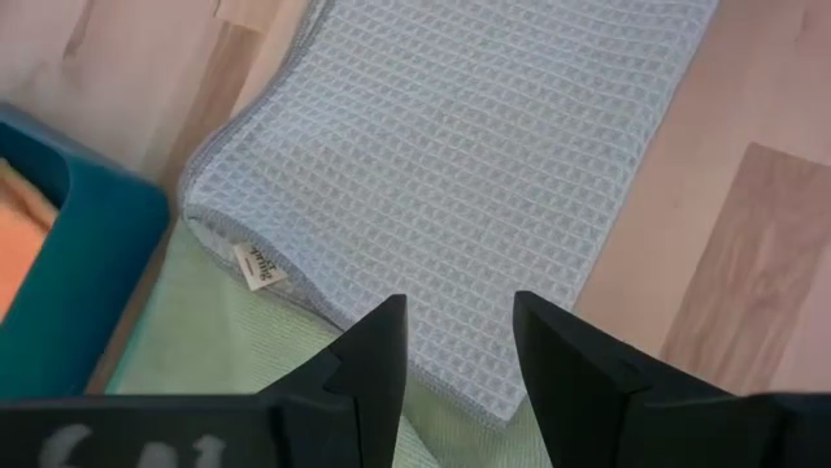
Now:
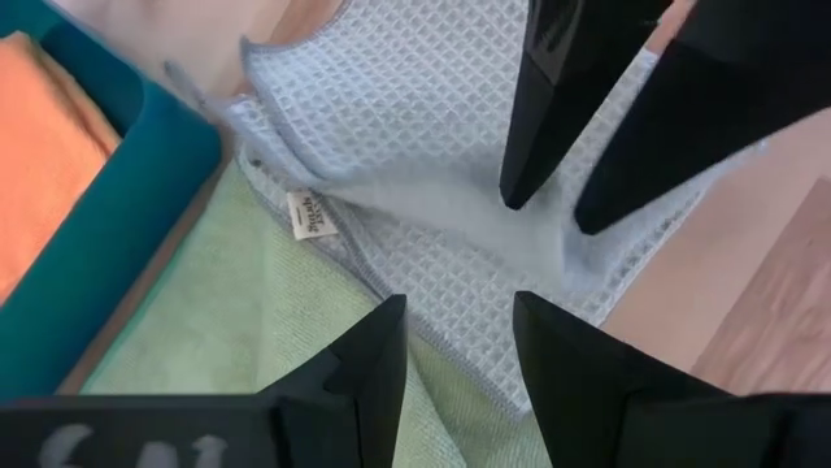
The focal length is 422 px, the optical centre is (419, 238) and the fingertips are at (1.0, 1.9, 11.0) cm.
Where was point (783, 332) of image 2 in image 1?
[741, 299]
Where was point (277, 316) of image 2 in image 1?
[248, 368]
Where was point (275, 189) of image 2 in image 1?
[222, 242]
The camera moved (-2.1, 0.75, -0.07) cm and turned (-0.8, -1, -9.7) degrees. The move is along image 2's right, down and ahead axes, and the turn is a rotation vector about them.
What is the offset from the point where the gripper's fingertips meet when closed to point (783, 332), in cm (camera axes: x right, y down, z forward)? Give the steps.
Match in image 1: (741, 299)
Lens distortion: small
Corrected for the turn = (741, 299) rotated by (0.8, 1, 9.7) degrees = (737, 348)
Shift in x = 737 − 783 = -46 px
Pixels from centre = 737 − 419 = 318 px
Depth = (focal length × move right − pixels from centre × move ahead) ÷ shift = (422 × (-2.1) − 318 × (-0.07)) ÷ (-46) = (-886.2 − (-22.26)) ÷ (-46) = -863.94 ÷ (-46) = 18.8 cm
Right of the camera ≈ 16.5 cm
Down from the camera ≈ 4.2 cm
Offset = (right, down, depth) − fingertips = (16.5, 4.2, 18.8) − (1.0, 1.9, 11.0) = (15.5, 2.3, 7.8) cm
Between the fingers? no
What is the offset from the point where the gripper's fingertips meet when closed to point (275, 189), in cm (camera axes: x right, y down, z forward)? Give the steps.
Match in image 1: (222, 242)
Lens distortion: small
Corrected for the turn = (222, 242) rotated by (0.8, 1, 9.7) degrees = (233, 204)
Shift in x = 233 − 275 = -42 px
Pixels from centre = 233 − 419 = -186 px
Depth = (focal length × move right − pixels from centre × move ahead) ÷ shift = (422 × (-2.1) − (-186) × (-0.07)) ÷ (-42) = (-886.2 − 13.02) ÷ (-42) = -899.22 ÷ (-42) = 21.4 cm
Right of the camera = (x − centre x) × depth ÷ focal length = (275 − 419) × 21.4 ÷ 422 = -7.3 cm
Down from the camera = (y − centre y) × depth ÷ focal length = (189 − 238) × 21.4 ÷ 422 = -2.5 cm
Offset = (right, down, depth) − fingertips = (-7.3, -2.5, 21.4) − (1.0, 1.9, 11.0) = (-8.3, -4.4, 10.4) cm
Between the fingers? no
